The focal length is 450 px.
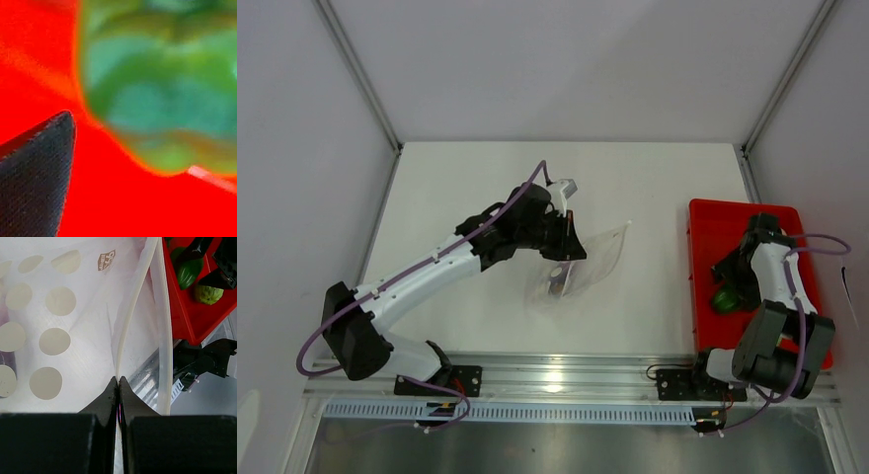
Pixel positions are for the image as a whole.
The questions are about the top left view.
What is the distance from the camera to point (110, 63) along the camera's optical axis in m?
0.128

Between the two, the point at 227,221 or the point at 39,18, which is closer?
the point at 39,18

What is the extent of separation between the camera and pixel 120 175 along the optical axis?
215 mm

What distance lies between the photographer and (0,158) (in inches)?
4.51

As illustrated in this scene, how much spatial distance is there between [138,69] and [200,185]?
0.127m

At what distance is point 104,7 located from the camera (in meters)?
0.132

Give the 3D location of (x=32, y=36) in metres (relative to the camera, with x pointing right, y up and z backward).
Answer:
(-0.036, 0.035, -0.198)

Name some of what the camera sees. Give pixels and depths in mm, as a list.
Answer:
- green pepper [188, 32]: 121 mm

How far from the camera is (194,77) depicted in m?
0.121

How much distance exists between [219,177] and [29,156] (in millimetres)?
143

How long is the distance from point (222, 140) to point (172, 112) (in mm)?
18

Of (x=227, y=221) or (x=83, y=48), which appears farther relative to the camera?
(x=227, y=221)

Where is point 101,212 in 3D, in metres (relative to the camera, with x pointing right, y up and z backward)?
(-0.006, -0.040, -0.198)

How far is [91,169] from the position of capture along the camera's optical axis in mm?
209

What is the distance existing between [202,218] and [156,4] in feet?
0.421

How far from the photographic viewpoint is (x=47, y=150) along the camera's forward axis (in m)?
0.132

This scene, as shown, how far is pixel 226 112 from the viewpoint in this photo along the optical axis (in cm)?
12.5
